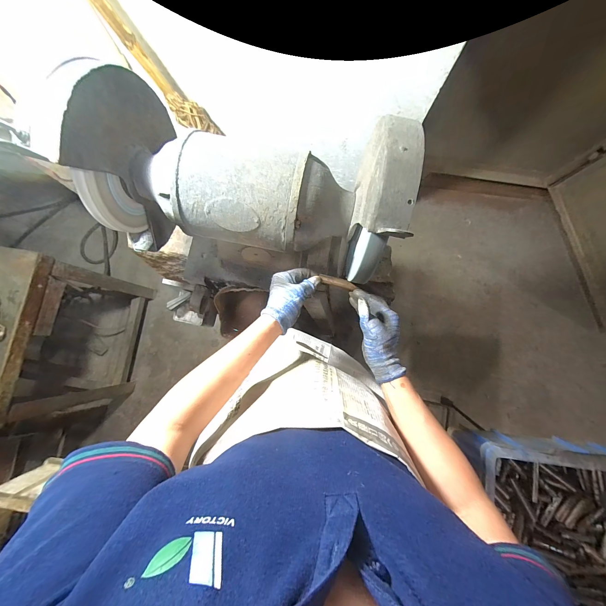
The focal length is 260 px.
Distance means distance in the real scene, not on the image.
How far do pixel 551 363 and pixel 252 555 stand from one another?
5.848 feet

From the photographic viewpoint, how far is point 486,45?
39.97 inches

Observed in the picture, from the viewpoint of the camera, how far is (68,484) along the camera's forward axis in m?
0.212

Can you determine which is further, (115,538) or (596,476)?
(596,476)

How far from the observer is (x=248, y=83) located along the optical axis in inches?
38.87

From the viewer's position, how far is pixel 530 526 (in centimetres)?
53.8

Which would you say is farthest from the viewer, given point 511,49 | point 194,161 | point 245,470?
point 511,49

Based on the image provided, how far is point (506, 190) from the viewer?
143.0 centimetres

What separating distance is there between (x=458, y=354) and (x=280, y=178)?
4.462ft

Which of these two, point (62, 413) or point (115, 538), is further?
point (62, 413)

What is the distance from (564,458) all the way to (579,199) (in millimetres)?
1487

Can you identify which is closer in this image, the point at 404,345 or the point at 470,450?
the point at 470,450

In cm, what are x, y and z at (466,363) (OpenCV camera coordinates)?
(83.7, 30.8, 133.6)

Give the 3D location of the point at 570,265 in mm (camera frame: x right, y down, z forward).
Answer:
(1436, -199, 1400)

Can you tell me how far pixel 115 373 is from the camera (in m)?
1.250

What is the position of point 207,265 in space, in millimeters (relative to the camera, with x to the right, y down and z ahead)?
(-226, -88, 616)

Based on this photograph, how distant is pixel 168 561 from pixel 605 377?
2.023m

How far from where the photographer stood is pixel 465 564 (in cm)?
17.5

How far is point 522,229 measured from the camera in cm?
140.7

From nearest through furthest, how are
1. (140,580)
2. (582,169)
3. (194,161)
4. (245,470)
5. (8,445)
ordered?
1. (140,580)
2. (245,470)
3. (194,161)
4. (8,445)
5. (582,169)

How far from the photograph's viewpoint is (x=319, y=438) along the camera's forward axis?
278 millimetres

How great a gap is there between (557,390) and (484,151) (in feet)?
4.134

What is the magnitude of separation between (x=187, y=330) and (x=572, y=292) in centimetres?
207.5
